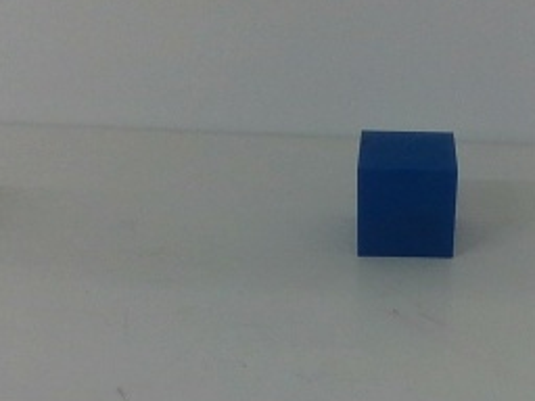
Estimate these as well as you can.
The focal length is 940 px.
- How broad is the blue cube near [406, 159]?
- Around 4.9 cm across.
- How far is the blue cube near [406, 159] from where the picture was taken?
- It's 47.7 cm away.
